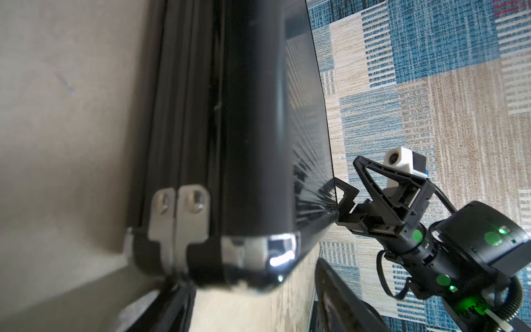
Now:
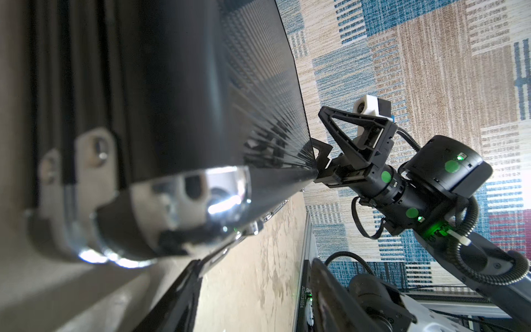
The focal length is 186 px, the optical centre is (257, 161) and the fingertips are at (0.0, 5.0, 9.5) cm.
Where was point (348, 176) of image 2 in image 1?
[376, 228]
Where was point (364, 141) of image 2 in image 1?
[399, 198]
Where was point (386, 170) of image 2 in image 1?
[417, 229]
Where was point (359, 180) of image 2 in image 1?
[389, 235]
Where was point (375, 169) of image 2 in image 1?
[408, 227]
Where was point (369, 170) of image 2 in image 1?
[401, 228]
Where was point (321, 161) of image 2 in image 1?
[346, 205]
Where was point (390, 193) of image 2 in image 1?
[420, 254]
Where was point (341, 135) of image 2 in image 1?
[375, 188]
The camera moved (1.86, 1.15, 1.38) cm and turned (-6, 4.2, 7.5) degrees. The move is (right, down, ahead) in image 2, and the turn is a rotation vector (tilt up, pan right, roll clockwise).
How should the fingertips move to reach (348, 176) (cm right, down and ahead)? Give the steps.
In image 1: (376, 228)
Lens distortion: small, but non-square pixels can throw off triangulation
Depth ≈ 26.5 cm
Right of the camera = (x - centre x) · depth / focal length = (348 - 257) · 26.5 / 186 = 13.0 cm
Down from the camera = (y - centre y) · depth / focal length = (176 - 161) · 26.5 / 186 = 2.1 cm
Offset = (right, down, depth) - fingertips = (13.0, 2.1, 26.5) - (0.0, 5.0, 9.5) = (13.0, -2.9, 17.0) cm
Is that point where the fingertips would close? no
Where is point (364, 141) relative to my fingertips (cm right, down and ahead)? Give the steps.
In image 1: (399, 198)
Lens distortion: small, but non-square pixels can throw off triangulation
Depth ≈ 22.7 cm
Right of the camera ≈ 13.2 cm
Down from the camera ≈ -2.2 cm
Offset = (right, down, depth) - fingertips = (13.2, -2.2, 22.7) - (0.0, 5.0, 9.5) = (13.2, -7.2, 13.2) cm
Is that point where the fingertips would close? no
